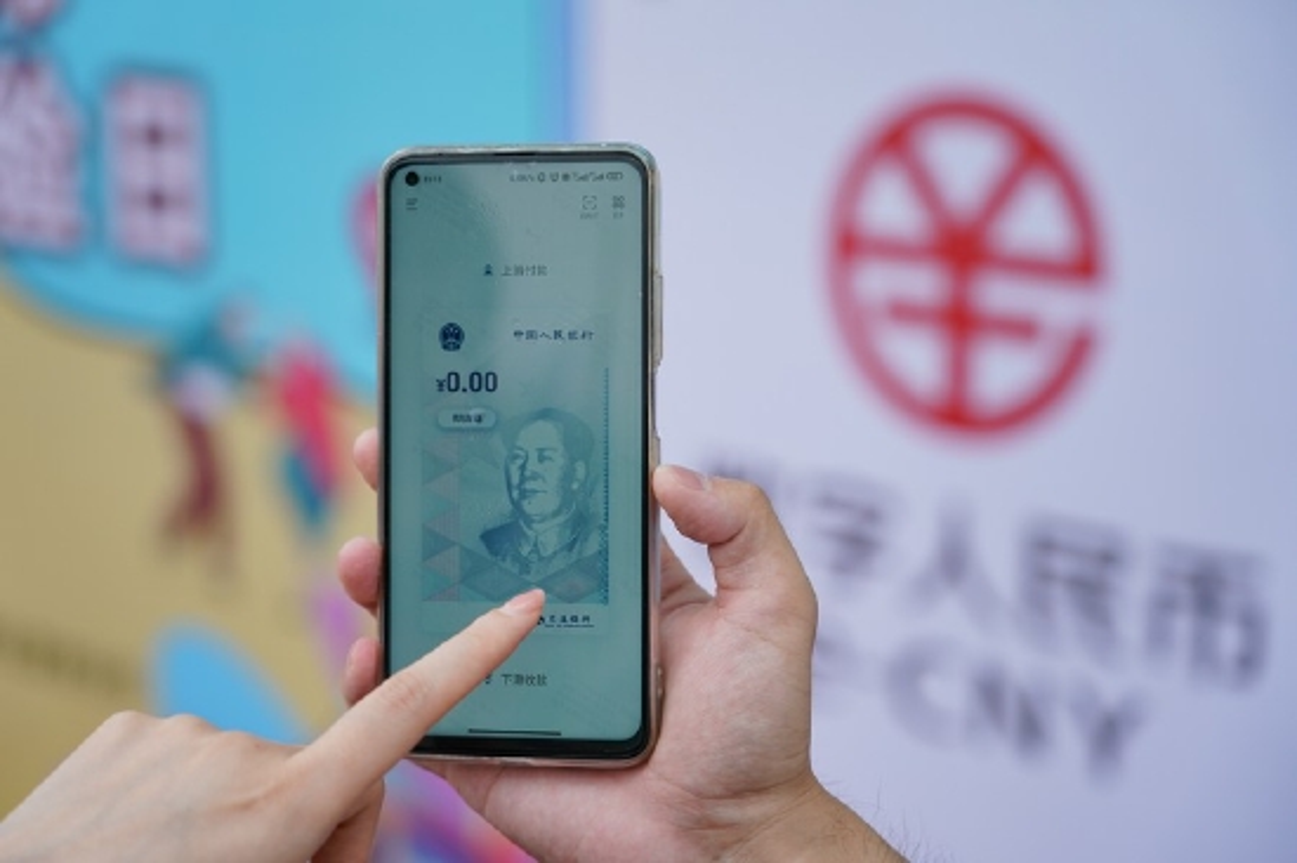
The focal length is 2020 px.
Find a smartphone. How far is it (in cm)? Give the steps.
Position in the image: (522, 437)
Edge pixels: (508, 149), (541, 762)
Apparent size = √((541 - 508)² + (762 - 149)²) = 614 px
True size ≈ 15.9 cm
Depth = focal length × true size / apparent size = 2020 × 15.9 / 614 = 52.3 cm
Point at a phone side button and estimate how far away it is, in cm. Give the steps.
Position in the image: (656, 319)
Edge pixels: (656, 366), (659, 274)
Apparent size = √((659 - 656)² + (366 - 274)²) = 92 px
True size ≈ 2.4 cm
Depth = focal length × true size / apparent size = 2020 × 2.4 / 92 = 52.7 cm
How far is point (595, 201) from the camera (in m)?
0.525
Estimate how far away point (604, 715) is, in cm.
52.0
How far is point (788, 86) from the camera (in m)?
0.668
